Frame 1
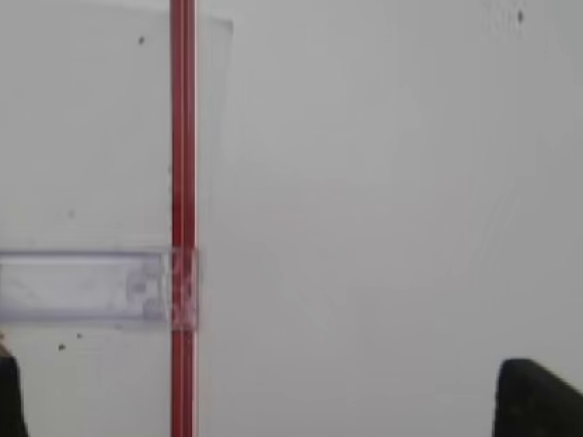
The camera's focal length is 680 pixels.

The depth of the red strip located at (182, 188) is 31 cm.
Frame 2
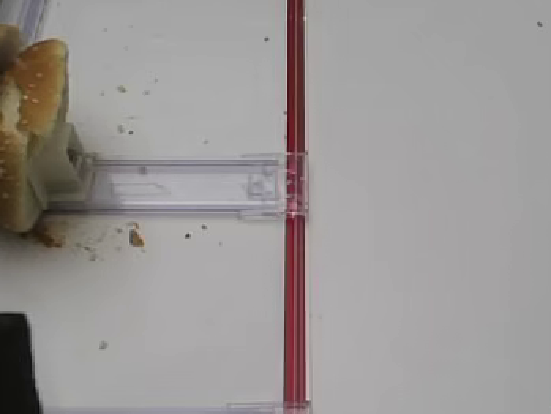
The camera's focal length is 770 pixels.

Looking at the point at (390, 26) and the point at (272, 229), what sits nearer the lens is the point at (272, 229).
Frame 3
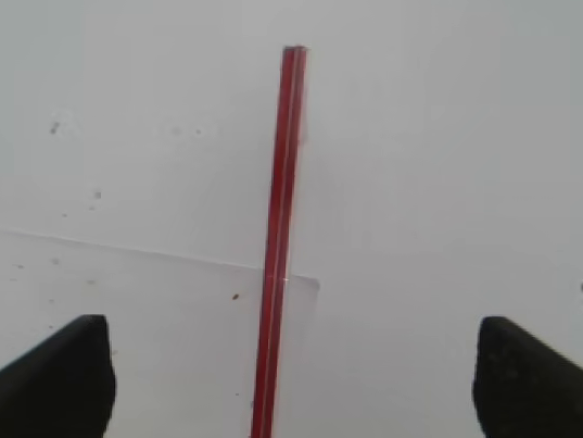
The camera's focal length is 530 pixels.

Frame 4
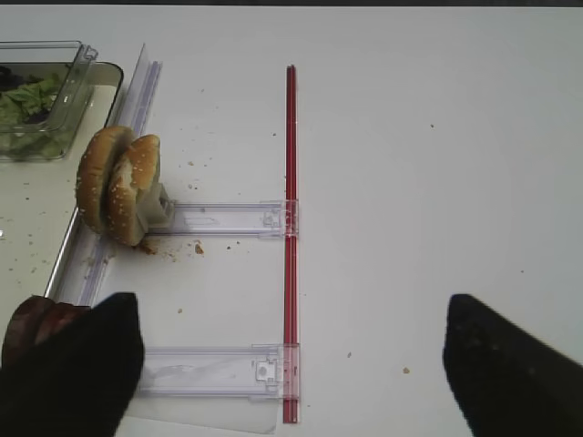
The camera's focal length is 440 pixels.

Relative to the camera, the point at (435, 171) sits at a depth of 45 cm.
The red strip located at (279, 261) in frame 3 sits 26 cm from the camera.
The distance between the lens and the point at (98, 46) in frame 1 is 30 cm.
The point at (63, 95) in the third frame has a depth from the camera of 23 cm.
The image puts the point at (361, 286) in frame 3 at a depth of 26 cm.
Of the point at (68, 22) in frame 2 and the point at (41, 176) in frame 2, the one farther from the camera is the point at (68, 22) in frame 2.
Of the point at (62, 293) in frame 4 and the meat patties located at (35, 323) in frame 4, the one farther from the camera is the point at (62, 293) in frame 4.
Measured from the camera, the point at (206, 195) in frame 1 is 31 cm away.
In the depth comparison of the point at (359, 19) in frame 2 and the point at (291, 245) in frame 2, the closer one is the point at (291, 245) in frame 2.
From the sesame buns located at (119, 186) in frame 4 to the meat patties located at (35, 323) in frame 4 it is 11 cm.
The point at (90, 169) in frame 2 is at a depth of 41 cm.
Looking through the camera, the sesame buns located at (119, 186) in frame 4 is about 33 cm away.
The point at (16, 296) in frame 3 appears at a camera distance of 25 cm.
